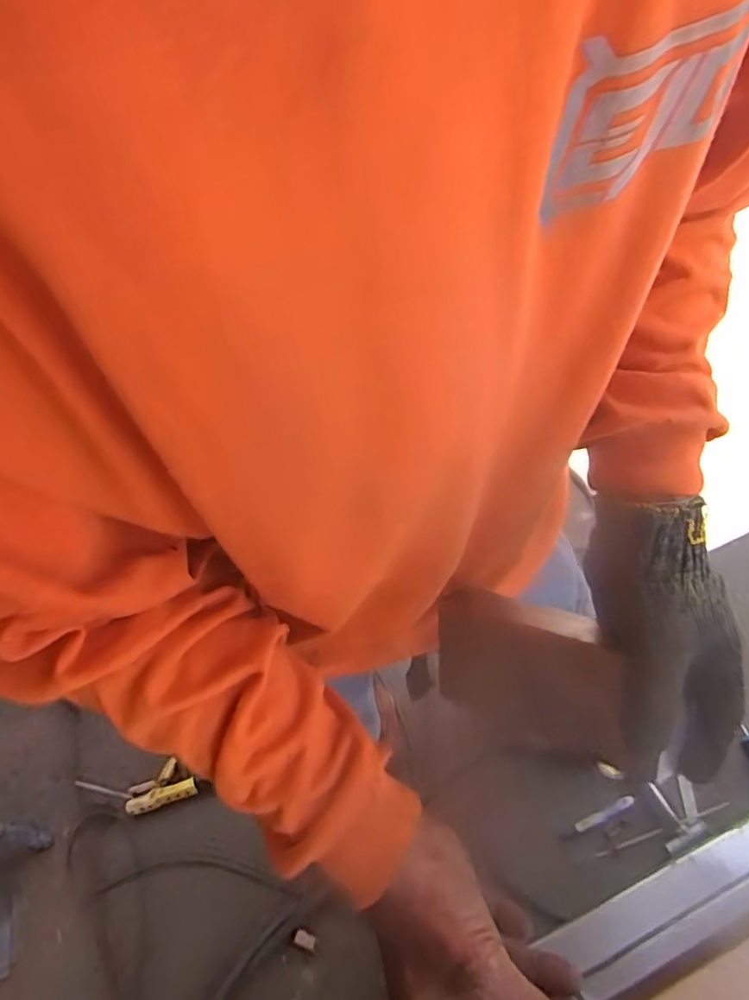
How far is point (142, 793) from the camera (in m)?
1.044
